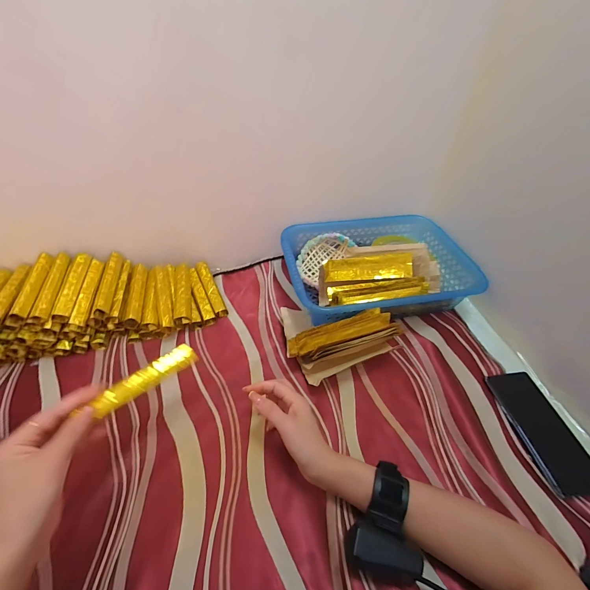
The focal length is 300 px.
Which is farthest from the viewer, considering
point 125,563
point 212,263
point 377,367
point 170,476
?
point 212,263

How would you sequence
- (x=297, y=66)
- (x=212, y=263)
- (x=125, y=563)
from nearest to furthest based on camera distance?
(x=125, y=563) < (x=297, y=66) < (x=212, y=263)

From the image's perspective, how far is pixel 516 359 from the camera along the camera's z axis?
49.2cm

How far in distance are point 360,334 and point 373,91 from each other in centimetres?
59.8

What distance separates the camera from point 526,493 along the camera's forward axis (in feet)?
1.162

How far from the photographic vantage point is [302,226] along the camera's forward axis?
1.955 feet

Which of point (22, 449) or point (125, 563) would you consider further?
point (125, 563)

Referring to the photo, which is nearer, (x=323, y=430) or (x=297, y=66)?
(x=323, y=430)

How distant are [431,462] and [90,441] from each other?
44.2cm

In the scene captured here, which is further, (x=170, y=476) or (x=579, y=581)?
(x=170, y=476)

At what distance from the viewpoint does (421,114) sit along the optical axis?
0.694 meters

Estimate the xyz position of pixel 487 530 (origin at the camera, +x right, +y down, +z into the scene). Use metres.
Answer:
(0.186, 0.228, 0.286)

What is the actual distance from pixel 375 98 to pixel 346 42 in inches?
5.08

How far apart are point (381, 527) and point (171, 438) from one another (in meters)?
0.275

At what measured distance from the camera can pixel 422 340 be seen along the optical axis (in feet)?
1.649

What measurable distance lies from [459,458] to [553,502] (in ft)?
0.341

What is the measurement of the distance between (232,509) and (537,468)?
1.262 ft

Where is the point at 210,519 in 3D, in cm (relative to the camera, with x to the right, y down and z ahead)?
(-9.6, 25.8, 33.9)

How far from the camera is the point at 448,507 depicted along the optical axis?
31.9 cm

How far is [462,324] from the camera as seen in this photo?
540 mm

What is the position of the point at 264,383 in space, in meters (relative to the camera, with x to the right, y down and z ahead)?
(-0.040, 0.114, 0.383)

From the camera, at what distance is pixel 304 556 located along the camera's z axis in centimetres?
31.9

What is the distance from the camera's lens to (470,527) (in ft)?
0.977
